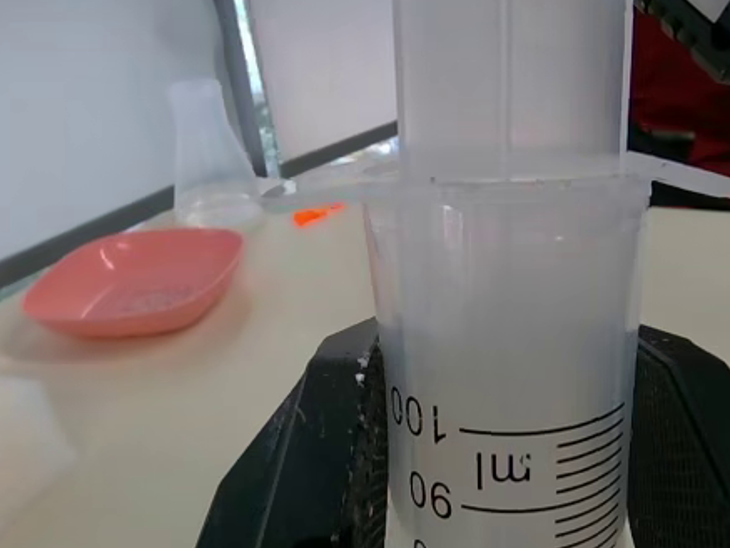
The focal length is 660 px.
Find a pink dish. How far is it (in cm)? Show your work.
Location: (127, 284)
Edge pixels: (28, 293), (231, 276)
Apparent size = √((231 − 28)² + (293 − 276)²) = 204 px
Real size ≈ 15.2 cm
Distance = focal length × real size ÷ apparent size = 660 × 15.2 ÷ 204 = 49.2 cm
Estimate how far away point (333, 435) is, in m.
0.069
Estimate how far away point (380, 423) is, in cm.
8.3
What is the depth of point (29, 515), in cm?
30.9
